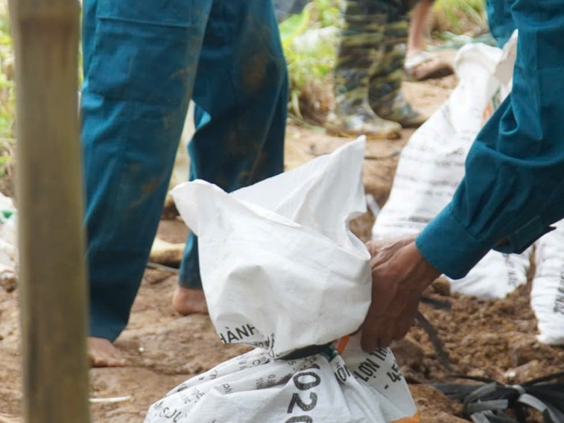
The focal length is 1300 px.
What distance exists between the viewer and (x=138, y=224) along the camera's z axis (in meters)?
3.43

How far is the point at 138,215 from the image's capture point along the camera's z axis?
342 centimetres

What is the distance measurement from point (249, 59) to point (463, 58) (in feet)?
2.95

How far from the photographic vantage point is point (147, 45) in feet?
10.9

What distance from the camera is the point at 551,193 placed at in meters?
2.16

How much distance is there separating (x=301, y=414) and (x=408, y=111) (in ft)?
12.3

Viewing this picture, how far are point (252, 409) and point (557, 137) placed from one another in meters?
0.70

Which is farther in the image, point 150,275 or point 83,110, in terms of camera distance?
point 150,275

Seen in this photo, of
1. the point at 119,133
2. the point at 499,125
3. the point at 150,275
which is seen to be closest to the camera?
the point at 499,125

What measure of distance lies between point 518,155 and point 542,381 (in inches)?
48.1

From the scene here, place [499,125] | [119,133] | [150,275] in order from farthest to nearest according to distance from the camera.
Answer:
[150,275]
[119,133]
[499,125]

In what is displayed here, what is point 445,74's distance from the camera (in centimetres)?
677

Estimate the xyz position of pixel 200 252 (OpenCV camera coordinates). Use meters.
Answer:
(-0.14, 0.07, 2.34)

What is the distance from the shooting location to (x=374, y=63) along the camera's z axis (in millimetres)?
5694

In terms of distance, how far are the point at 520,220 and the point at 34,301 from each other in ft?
4.51

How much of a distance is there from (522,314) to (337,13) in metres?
3.48

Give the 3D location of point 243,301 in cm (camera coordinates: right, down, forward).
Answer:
(-7, 16, 226)

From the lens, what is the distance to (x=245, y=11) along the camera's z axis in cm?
359

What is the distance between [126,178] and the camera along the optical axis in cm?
339

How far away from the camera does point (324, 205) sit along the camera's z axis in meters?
2.42

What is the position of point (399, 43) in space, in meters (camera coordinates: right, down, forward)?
(0.52, -0.74, 5.70)

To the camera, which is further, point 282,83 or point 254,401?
point 282,83

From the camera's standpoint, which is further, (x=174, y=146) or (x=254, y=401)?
(x=174, y=146)
